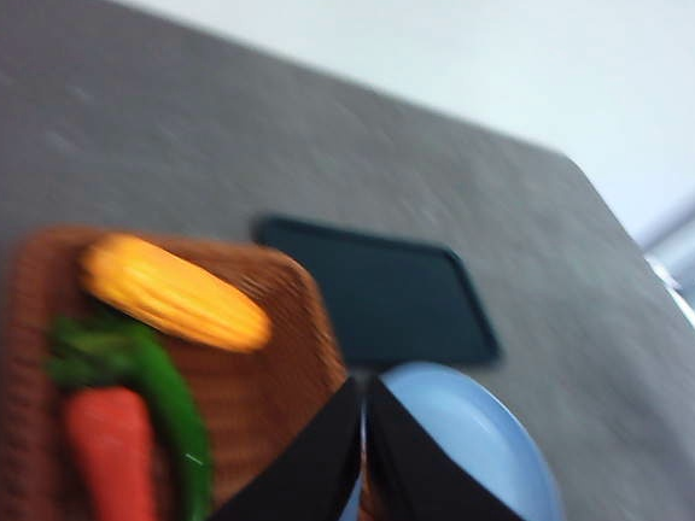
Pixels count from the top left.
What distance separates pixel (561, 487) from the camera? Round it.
It's roughly 0.52 meters from the lens.
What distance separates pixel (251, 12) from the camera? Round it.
It's roughly 0.72 meters from the lens.
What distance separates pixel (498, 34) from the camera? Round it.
It's roughly 0.87 meters from the lens.
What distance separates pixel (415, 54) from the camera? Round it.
It's roughly 0.85 meters from the lens.
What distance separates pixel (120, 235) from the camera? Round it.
It's roughly 0.35 meters from the lens.
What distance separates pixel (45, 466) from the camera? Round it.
It's roughly 0.28 meters from the lens.
